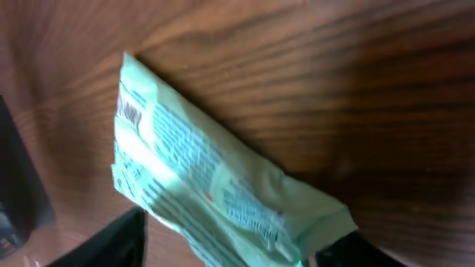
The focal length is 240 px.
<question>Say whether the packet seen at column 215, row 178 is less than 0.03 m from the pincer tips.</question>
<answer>Yes</answer>
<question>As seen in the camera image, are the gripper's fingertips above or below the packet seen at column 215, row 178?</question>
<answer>Below</answer>
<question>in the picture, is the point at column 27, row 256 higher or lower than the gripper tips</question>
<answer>Lower</answer>
